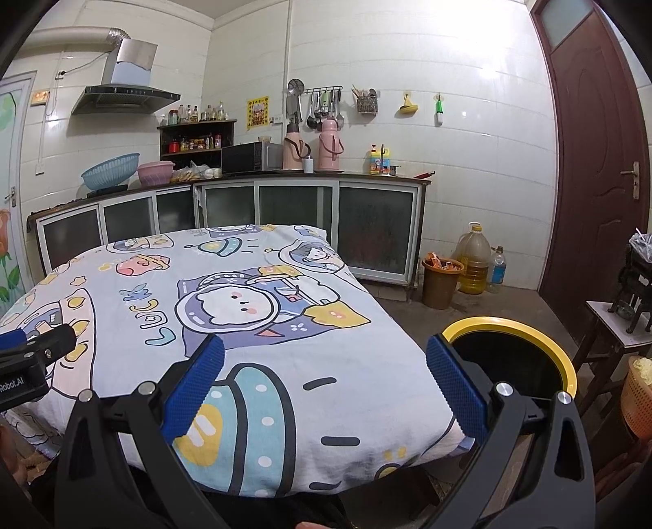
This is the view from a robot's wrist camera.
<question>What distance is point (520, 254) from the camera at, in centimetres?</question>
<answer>157.8 centimetres</answer>
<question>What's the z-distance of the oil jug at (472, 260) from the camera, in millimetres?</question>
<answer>1564 millimetres</answer>
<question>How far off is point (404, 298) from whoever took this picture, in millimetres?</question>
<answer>1504 millimetres</answer>
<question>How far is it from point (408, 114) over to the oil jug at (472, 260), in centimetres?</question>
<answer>119.8 centimetres</answer>
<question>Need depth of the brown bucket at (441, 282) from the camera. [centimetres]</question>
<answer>136.0 centimetres</answer>
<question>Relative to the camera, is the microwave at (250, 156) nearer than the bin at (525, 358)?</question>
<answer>nope</answer>
